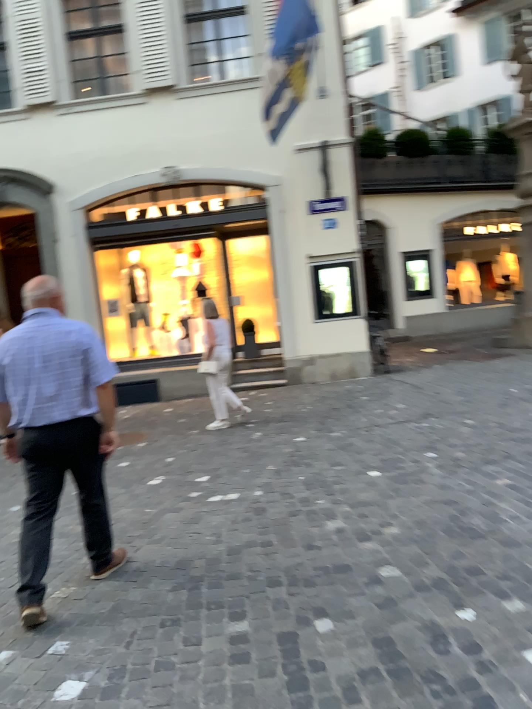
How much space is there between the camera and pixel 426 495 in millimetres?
3793

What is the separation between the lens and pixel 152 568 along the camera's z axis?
328 cm

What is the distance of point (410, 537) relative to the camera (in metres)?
3.20

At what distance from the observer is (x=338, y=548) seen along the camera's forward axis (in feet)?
10.5

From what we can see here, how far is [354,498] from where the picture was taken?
3.92m

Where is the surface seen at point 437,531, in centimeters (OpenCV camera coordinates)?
(95, 101, 322)

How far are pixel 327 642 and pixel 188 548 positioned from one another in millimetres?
1330

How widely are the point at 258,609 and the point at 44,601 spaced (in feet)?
3.79

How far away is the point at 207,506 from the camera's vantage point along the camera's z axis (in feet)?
13.8

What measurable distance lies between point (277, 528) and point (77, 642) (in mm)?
1350

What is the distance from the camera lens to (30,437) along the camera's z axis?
9.48 ft

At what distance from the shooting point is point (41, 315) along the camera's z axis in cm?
301

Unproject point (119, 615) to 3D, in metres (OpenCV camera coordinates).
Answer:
(-0.69, 1.27, 2.80)

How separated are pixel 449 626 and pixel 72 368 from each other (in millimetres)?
2058

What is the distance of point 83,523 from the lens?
322cm

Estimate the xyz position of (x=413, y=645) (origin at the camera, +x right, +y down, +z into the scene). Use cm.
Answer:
(57, 114, 226)
